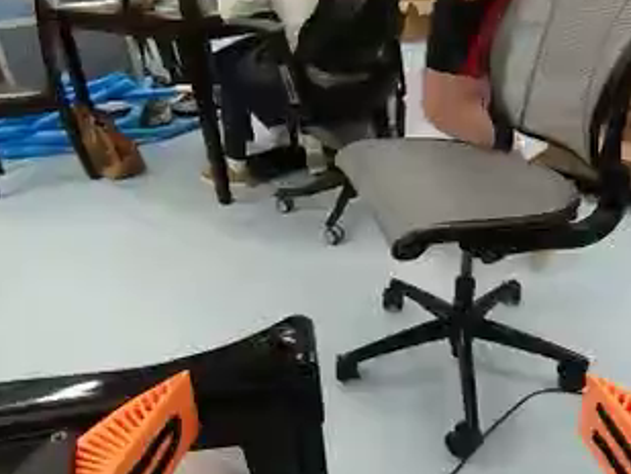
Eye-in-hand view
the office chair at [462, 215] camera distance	83.5 cm
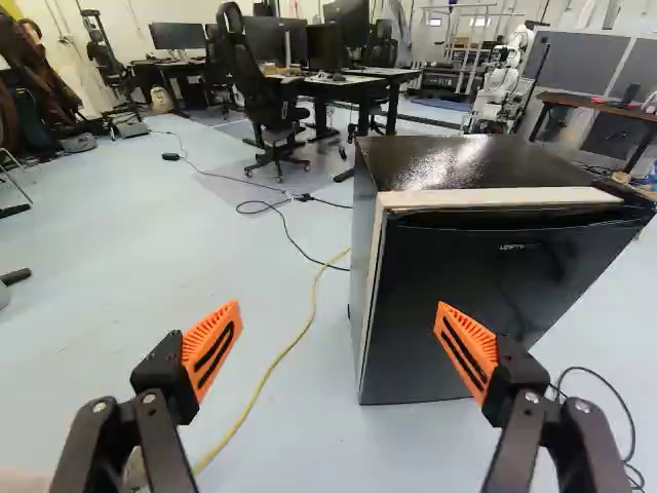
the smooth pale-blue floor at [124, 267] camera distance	142.3 cm
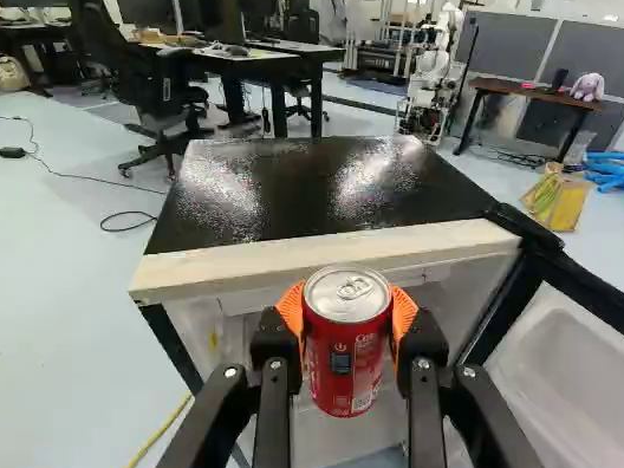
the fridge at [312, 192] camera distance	41.4 cm
